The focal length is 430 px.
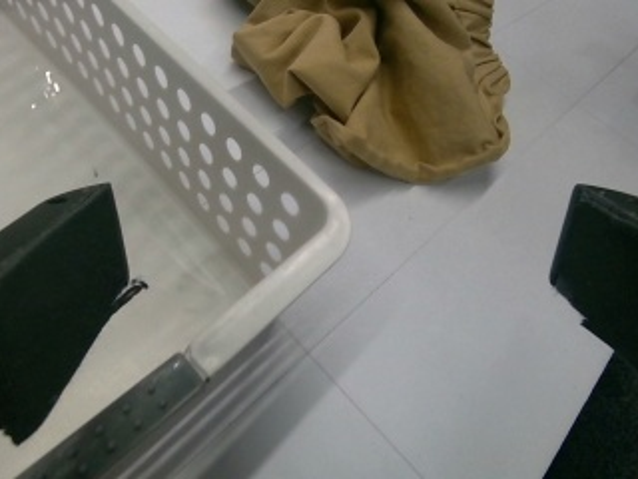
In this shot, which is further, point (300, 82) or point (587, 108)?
point (587, 108)

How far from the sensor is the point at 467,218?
25.9 centimetres

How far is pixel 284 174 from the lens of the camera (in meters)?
0.143

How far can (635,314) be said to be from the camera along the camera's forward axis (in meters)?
0.073

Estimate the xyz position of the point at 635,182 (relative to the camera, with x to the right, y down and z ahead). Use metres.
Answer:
(0.227, -0.041, 0.313)

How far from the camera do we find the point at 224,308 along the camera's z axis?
19.6 cm

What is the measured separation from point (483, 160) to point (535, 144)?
86mm

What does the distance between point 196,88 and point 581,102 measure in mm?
329

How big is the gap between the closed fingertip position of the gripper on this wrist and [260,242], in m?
0.074

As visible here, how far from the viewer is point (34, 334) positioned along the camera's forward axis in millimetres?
62

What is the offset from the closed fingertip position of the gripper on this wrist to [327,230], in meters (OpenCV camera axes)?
(0.000, 0.002, 0.022)

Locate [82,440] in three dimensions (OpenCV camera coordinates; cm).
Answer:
(-4.9, 4.2, 8.8)

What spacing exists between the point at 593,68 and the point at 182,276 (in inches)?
15.48

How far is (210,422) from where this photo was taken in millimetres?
172

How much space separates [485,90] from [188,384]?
275 mm

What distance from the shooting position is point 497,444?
0.192m

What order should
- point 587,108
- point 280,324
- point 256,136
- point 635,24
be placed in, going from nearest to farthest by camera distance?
point 256,136 → point 280,324 → point 587,108 → point 635,24

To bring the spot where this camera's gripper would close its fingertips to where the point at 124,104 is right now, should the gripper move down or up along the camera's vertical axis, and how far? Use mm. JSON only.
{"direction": "up", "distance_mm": 60}

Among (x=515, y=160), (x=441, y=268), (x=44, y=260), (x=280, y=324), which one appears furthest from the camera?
(x=515, y=160)

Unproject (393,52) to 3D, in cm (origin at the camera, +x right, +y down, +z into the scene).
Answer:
(4.4, -11.1, 25.7)

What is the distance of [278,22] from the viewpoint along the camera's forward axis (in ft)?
0.849

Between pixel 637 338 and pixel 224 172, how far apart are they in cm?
13.9

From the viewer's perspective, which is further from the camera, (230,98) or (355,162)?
(355,162)

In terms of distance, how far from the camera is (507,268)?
246mm

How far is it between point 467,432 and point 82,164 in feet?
0.741

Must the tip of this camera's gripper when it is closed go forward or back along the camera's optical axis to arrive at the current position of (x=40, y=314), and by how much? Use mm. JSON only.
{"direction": "back", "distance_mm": 45}
